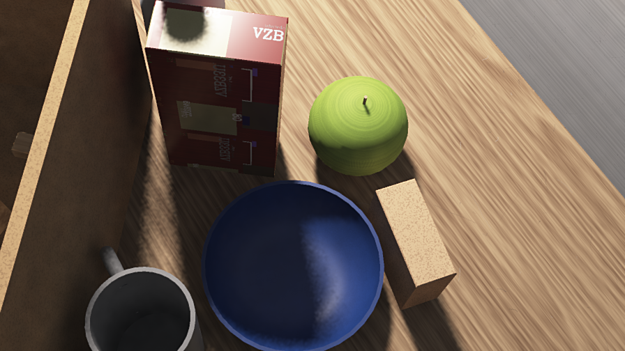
Query: How far away from the viewer does the bowl located at (292, 267) sit in m?
Result: 0.626 m
Query: distance camera the mug located at (141, 311)
Give it in m.
Result: 0.587 m
Query: Find the depth of pixel (241, 1). Give it in m.
Result: 0.731 m
Query: Depth to the box located at (409, 244), please. Give it in m.
Result: 0.573 m
